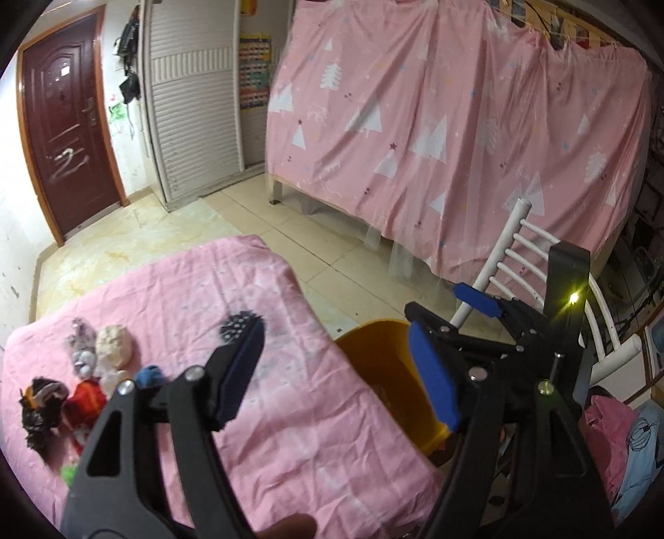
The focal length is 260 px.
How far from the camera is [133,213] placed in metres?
1.69

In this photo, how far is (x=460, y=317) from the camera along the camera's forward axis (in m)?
0.55

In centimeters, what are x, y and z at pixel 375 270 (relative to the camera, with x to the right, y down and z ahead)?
(22.0, 4.4, 142.1)

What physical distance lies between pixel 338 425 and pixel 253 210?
1789 millimetres

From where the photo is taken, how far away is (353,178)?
1.29m

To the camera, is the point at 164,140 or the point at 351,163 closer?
the point at 351,163

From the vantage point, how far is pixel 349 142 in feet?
4.03

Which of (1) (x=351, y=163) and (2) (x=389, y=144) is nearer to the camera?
(2) (x=389, y=144)

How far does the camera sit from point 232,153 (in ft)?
6.29

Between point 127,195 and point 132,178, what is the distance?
6.50 inches

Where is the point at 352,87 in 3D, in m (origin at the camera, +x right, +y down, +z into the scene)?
(0.082, -0.890, 1.086)

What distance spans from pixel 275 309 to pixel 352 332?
0.16 metres

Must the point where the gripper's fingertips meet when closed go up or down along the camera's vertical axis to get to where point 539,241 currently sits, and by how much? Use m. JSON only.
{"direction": "up", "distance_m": 0.117}

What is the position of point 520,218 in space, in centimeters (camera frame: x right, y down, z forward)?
(34.9, -8.3, 38.8)

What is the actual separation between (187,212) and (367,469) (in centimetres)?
203.3

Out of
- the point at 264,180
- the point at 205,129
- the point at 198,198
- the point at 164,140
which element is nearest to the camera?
the point at 164,140

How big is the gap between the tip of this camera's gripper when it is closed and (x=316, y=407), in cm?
11.8

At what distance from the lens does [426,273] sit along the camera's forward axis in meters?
1.27

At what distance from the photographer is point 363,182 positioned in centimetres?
126.3

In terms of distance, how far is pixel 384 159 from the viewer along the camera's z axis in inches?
45.53

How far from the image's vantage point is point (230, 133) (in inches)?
70.35

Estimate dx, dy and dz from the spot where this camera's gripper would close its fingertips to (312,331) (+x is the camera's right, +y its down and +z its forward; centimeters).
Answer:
(-2.5, 3.9, 13.6)

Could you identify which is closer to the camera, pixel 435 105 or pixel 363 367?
pixel 363 367

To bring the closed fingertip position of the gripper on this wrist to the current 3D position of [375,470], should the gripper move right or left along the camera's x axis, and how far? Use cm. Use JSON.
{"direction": "right", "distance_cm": 3.4}

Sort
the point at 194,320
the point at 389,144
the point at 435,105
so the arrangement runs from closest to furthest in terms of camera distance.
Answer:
the point at 194,320 < the point at 435,105 < the point at 389,144

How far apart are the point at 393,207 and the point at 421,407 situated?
942 millimetres

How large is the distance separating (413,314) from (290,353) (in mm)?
126
